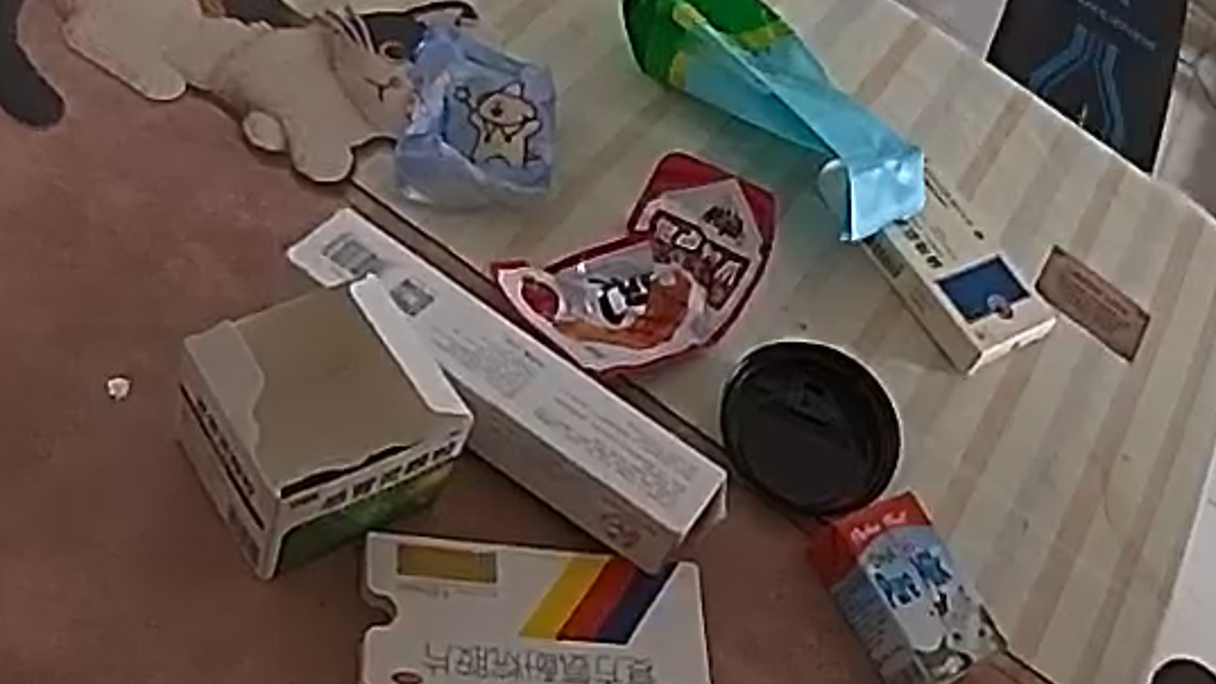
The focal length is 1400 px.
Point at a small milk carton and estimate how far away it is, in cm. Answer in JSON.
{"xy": [906, 601], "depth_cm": 61.8}
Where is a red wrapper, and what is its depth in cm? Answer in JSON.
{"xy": [655, 293], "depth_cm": 70.2}
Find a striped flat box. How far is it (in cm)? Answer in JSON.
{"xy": [533, 621], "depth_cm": 57.9}
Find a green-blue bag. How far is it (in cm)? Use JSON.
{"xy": [771, 103], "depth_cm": 74.5}
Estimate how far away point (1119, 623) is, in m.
0.692
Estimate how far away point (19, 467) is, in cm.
54.0
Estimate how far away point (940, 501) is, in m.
0.696
